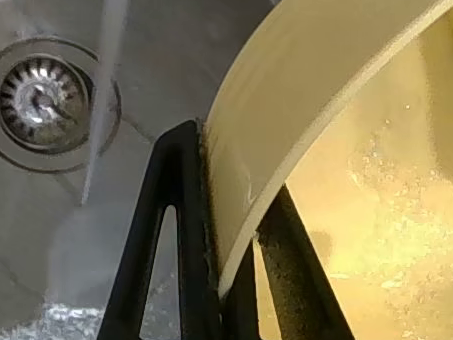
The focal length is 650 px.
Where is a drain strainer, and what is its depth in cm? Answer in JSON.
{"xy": [33, 98], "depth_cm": 53.8}
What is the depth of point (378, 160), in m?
0.170
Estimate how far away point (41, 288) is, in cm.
49.7
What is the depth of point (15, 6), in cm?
55.1
